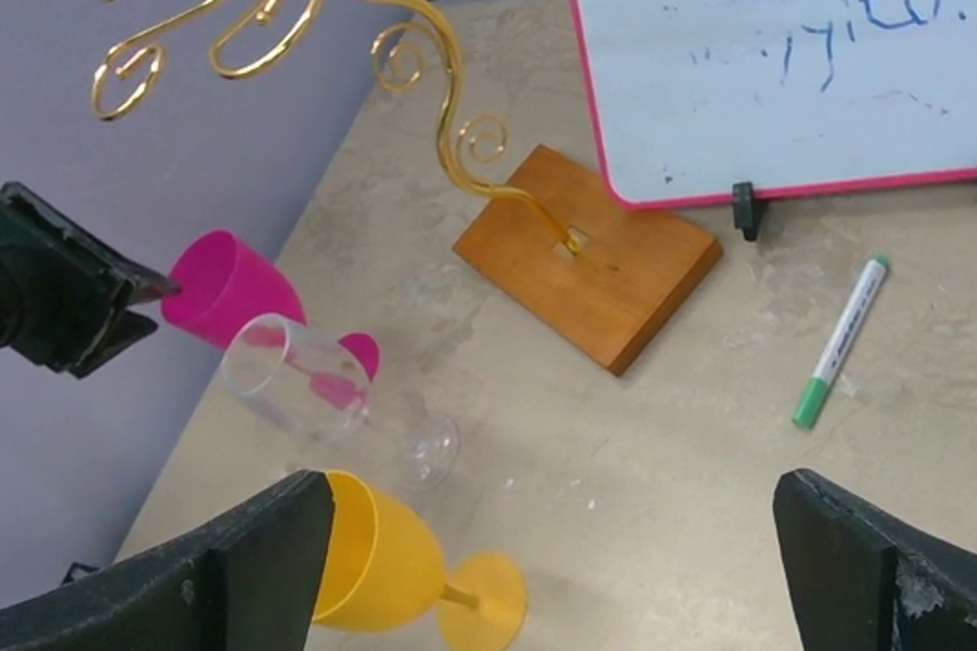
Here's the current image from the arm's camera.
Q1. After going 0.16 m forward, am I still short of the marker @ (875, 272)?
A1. Yes

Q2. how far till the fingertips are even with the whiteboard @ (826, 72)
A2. 38.2 cm

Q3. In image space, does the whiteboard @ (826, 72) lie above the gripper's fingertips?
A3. Yes

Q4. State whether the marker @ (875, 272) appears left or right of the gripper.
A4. Right

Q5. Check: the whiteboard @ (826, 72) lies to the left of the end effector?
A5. No

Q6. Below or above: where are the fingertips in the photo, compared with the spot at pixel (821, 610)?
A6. Above

